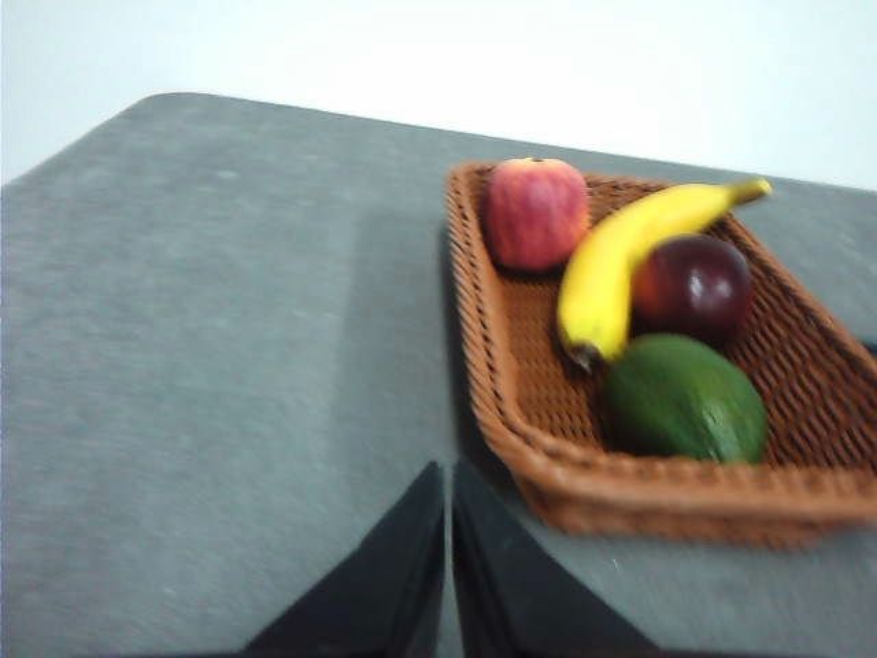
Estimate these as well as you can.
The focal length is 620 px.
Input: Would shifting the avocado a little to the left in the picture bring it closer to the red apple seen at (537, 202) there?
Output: yes
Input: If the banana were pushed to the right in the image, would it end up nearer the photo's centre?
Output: no
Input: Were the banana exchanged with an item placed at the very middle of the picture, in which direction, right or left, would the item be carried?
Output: right
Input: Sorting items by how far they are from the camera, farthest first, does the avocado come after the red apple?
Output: yes
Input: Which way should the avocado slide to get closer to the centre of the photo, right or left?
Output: left
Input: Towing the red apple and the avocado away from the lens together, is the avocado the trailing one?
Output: yes
